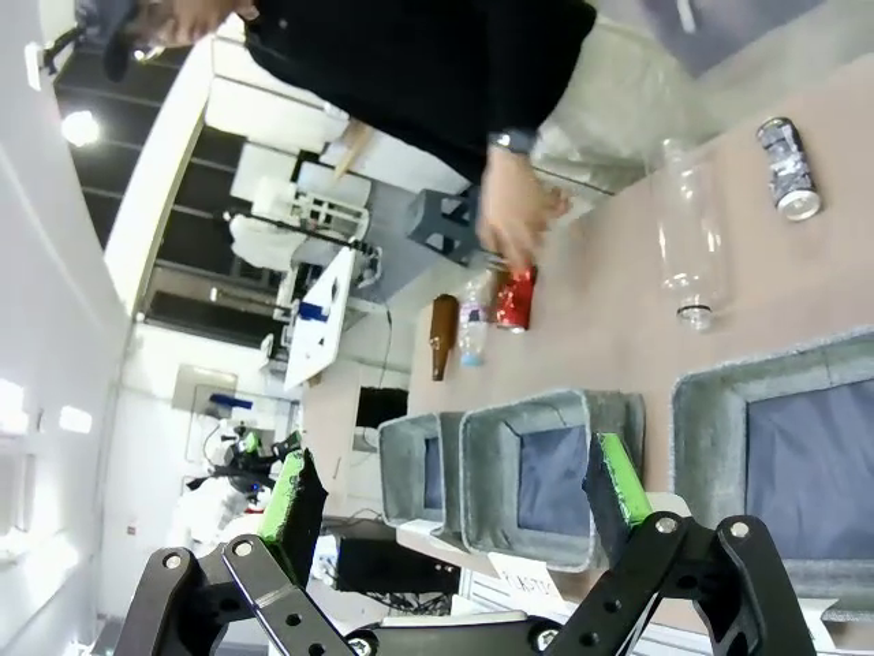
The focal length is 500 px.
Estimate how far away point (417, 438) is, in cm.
108.7
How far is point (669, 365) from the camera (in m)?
0.569
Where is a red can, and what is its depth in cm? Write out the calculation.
Pixel: (514, 301)
Endpoints: (498, 296), (532, 301)
Size in the image = √((532 − 498)² + (301 − 296)²) = 34 px
True size ≈ 5.9 cm
Depth = focal length × true size ÷ size in the image = 500 × 5.9 ÷ 34 = 86.8 cm
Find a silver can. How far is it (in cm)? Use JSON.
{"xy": [794, 187], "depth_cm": 39.8}
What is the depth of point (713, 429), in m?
0.457
